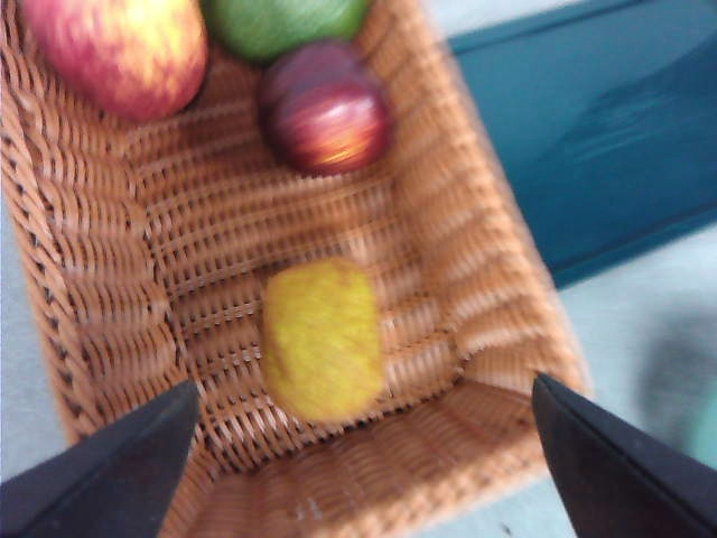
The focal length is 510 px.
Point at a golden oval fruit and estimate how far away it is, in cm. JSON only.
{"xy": [323, 339], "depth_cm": 20.5}
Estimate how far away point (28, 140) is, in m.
0.211
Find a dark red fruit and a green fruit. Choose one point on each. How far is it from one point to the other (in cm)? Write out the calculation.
Dark red fruit: at (325, 118), depth ≈ 22.6 cm
Green fruit: at (281, 21), depth ≈ 24.0 cm
Difference across the image ≈ 5.4 cm
Depth difference = 24.0 - 22.6 = 1.4 cm
Total distance = √(difference across the image² + depth difference²) = √(5.4² + 1.4²) = 5.6 cm
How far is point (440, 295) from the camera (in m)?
0.262
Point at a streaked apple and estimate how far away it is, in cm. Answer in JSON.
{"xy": [111, 52], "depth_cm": 21.2}
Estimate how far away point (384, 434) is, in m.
0.236
